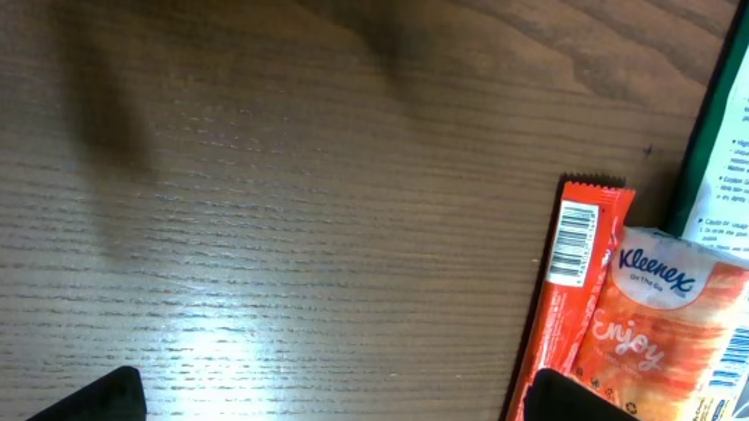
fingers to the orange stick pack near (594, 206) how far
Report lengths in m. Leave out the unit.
0.141

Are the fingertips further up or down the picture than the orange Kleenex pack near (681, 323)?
Down

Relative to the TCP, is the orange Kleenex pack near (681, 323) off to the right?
Yes

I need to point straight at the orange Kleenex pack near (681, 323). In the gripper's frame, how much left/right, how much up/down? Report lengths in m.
0.130 right / 0.032 down

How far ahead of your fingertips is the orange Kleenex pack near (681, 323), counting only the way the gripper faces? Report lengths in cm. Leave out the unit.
6.5

